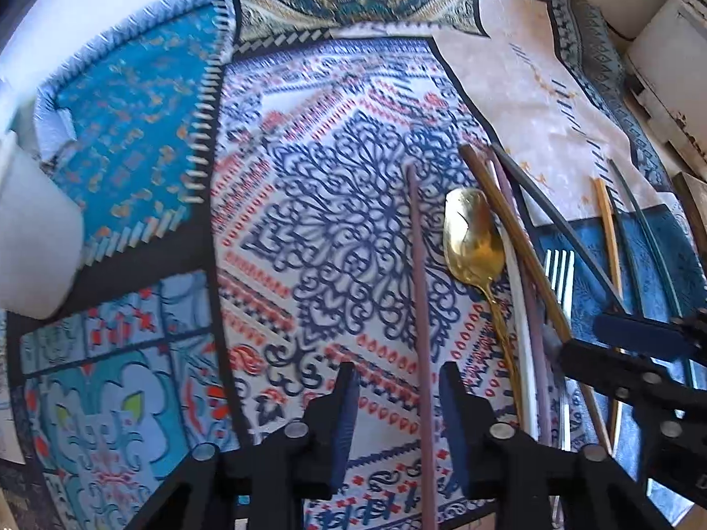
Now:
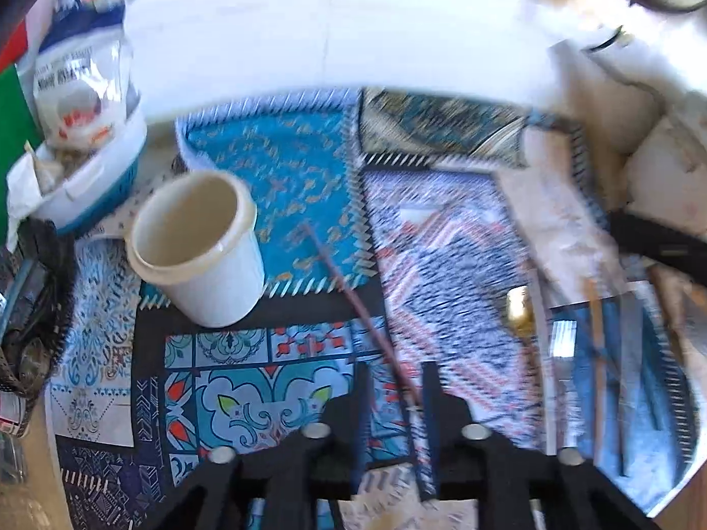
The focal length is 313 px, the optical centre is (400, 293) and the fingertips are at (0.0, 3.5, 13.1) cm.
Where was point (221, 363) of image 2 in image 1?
[53, 363]
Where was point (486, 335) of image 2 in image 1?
[398, 285]
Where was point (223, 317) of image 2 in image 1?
[42, 305]
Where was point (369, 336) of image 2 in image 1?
[185, 305]
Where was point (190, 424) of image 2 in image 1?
[46, 440]
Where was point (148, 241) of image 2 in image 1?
out of view
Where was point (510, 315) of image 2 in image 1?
[449, 242]
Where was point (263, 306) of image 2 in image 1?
[82, 281]
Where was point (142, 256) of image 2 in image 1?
out of view
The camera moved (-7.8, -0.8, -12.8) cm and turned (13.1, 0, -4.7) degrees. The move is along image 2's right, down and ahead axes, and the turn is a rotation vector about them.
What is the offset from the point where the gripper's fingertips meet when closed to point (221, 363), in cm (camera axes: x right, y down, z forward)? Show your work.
Same point in image 1: (53, 363)
Lens distortion: too large to triangulate
Depth ≈ 21.1 cm
Right of the camera ≈ -13.9 cm
Down from the camera ≈ 5.4 cm
From the fingertips = (right, down, depth) - fingertips = (-13.9, 5.4, 21.1) - (0.0, 3.5, 13.1) = (-13.9, 1.9, 8.0) cm
Between the fingers? no
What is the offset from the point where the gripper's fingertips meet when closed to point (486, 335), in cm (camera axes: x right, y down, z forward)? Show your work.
Same point in image 1: (398, 285)
Lens distortion: small
With the camera's turn undone = (398, 285) rotated by (-13.1, 0, 4.7) degrees = (396, 357)
Disparity in x = 396 - 486 = -90 px
Pixels from centre = 396 - 400 = -4 px
Depth = (focal length * move right - pixels from centre * move ahead) / disparity = (313 * (-7.8) - (-4) * (-12.8)) / (-90) = (-2441.4 - 51.2) / (-90) = -2492.6 / (-90) = 27.7 cm
Right of the camera ≈ 7.9 cm
Down from the camera ≈ 3.8 cm
From the fingertips = (right, down, depth) - fingertips = (7.9, 3.8, 27.7) - (0.0, 3.5, 13.1) = (7.9, 0.3, 14.6) cm
Between the fingers? no
